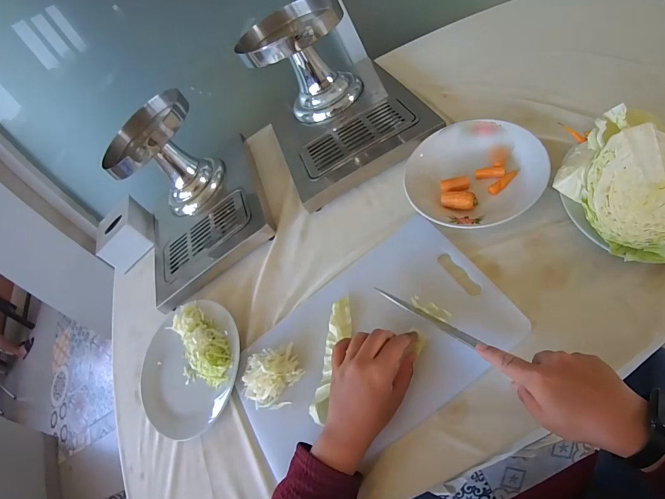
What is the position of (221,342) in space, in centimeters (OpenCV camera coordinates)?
(-16.5, 13.4, 54.4)

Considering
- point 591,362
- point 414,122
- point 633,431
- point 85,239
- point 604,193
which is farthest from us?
point 85,239

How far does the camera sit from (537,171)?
18.51 inches

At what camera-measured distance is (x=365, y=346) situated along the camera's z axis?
39.2cm

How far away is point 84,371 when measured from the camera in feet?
6.772

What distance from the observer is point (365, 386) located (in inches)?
14.18

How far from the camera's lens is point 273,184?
2.315 ft

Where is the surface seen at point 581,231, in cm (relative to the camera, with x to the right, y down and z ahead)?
(29.3, -2.6, 39.4)

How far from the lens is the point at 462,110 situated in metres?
0.612

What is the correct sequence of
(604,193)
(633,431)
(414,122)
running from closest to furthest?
1. (633,431)
2. (604,193)
3. (414,122)

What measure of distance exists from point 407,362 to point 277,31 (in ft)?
2.085

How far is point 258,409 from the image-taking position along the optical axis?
1.554 feet

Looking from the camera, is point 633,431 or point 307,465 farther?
point 307,465

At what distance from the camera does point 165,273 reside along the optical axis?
674 mm

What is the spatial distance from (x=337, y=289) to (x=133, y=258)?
55.8 cm

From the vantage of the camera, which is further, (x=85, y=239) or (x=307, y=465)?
(x=85, y=239)

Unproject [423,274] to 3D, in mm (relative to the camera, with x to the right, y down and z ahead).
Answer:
(112, 31, 473)

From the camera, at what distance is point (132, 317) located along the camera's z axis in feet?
2.475

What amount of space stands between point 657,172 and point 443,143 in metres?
0.320

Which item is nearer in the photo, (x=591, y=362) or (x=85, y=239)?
(x=591, y=362)

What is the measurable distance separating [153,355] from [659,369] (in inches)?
33.20

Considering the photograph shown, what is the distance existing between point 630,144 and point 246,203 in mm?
586

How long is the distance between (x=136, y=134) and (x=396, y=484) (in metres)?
0.771
